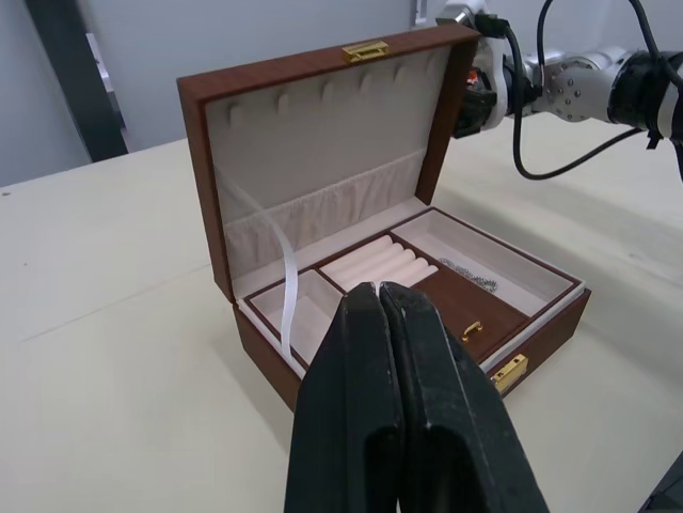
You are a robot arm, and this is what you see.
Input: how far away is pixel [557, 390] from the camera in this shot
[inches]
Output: 12.6 in.
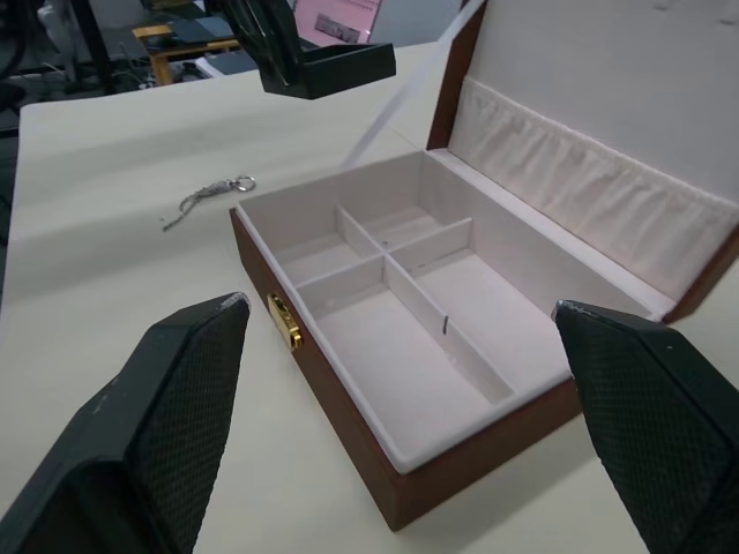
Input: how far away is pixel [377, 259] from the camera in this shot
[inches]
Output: 12.2 in.
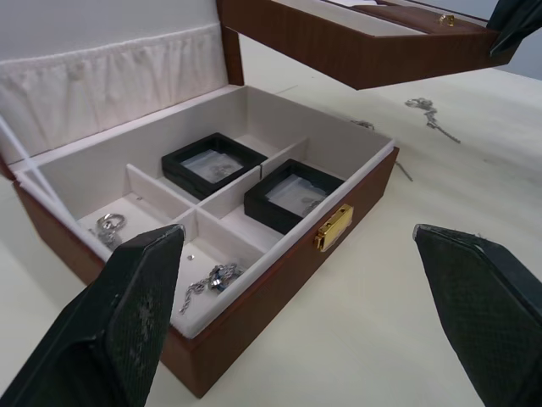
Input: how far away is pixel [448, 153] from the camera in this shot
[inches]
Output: 14.6 in.
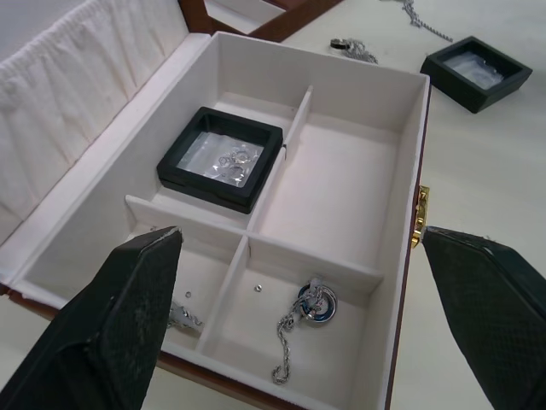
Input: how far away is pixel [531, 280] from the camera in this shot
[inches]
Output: 2.5 in.
